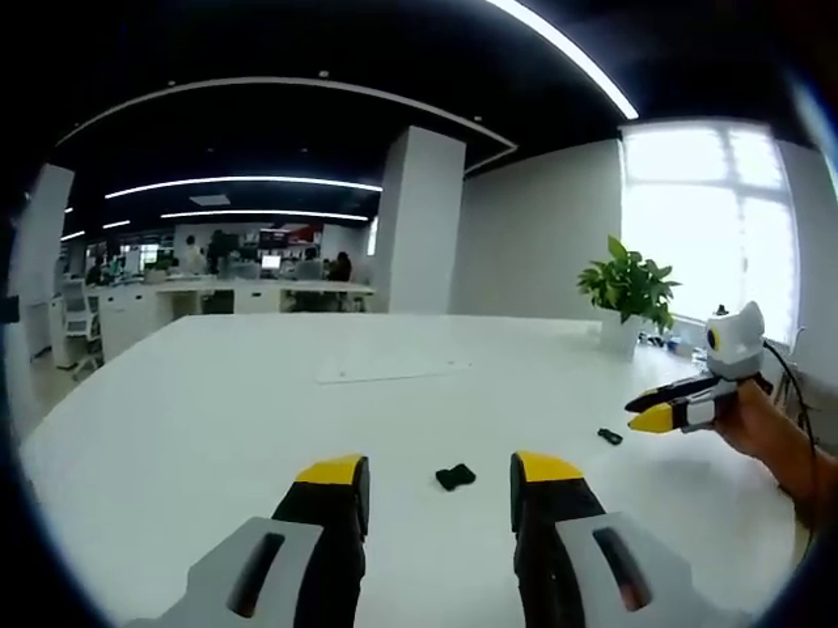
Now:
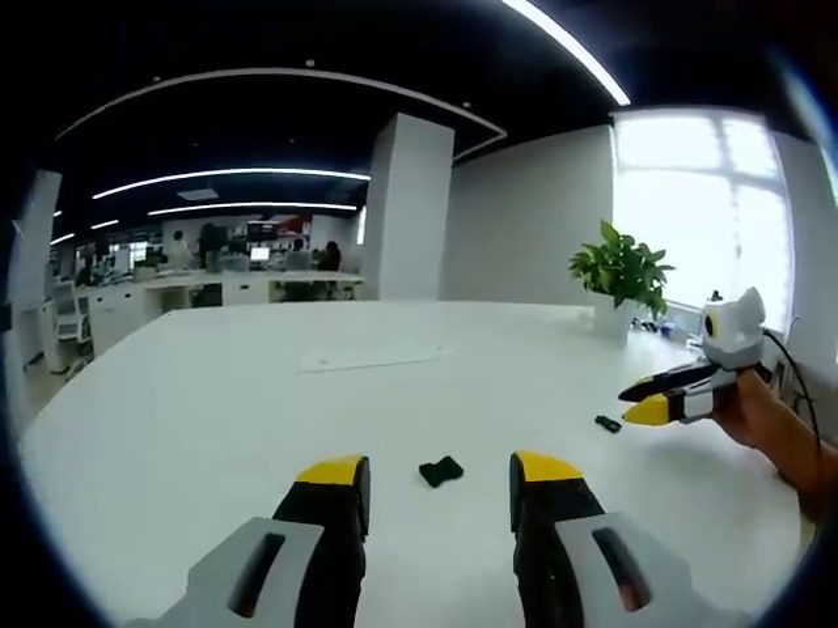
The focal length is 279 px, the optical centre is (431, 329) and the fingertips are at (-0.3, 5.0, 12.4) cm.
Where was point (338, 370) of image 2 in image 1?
[353, 381]
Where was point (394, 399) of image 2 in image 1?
[408, 410]
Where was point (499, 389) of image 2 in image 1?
[507, 401]
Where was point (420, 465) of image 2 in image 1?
[437, 471]
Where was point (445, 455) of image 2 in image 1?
[460, 463]
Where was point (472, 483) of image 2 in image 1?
[482, 488]
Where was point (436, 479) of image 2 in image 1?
[451, 484]
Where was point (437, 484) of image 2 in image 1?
[452, 488]
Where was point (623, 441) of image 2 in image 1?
[626, 452]
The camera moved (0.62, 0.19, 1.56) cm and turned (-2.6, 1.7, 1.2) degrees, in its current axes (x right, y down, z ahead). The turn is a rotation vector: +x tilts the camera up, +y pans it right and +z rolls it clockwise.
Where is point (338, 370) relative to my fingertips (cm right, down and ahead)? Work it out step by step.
In image 1: (353, 381)
Lens distortion: small
Without the rotation = (353, 381) rotated by (2.6, -1.7, -1.2) degrees = (346, 370)
Disparity in x = 346 - 338 = 8 px, too small to triangulate
Depth by eye: about 34.5 cm
Right of the camera: about -12.1 cm
Down from the camera: about 5.3 cm
Offset = (right, down, depth) - fingertips = (-12.1, 5.3, 34.5) - (-0.3, 5.0, 12.4) = (-11.8, 0.3, 22.1) cm
Between the fingers? no
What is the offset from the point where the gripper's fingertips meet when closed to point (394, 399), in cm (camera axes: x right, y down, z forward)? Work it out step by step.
In image 1: (408, 410)
Lens distortion: small
Without the rotation = (408, 410) rotated by (2.6, -1.7, -1.2) degrees = (402, 397)
Disparity in x = 402 - 394 = 8 px, too small to triangulate
Depth by eye: about 28.9 cm
Right of the camera: about -3.9 cm
Down from the camera: about 7.4 cm
Offset = (right, down, depth) - fingertips = (-3.9, 7.4, 28.9) - (-0.3, 5.0, 12.4) = (-3.6, 2.4, 16.5) cm
Between the fingers? no
